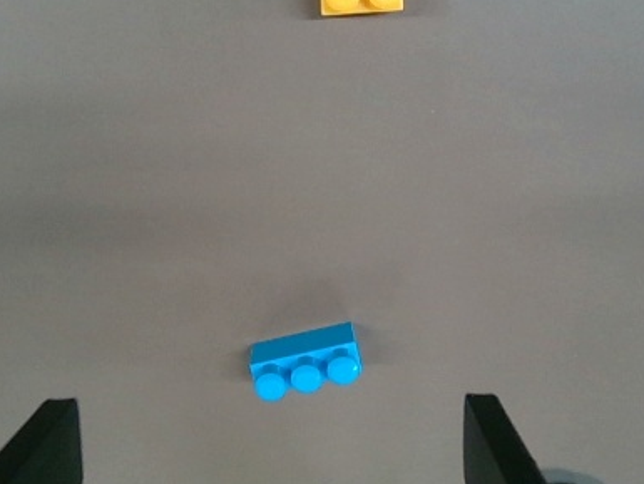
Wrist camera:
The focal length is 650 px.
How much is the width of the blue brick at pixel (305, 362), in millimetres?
52 millimetres.
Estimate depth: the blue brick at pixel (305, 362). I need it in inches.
22.1 inches.
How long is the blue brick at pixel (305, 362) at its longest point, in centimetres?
9.6 centimetres.
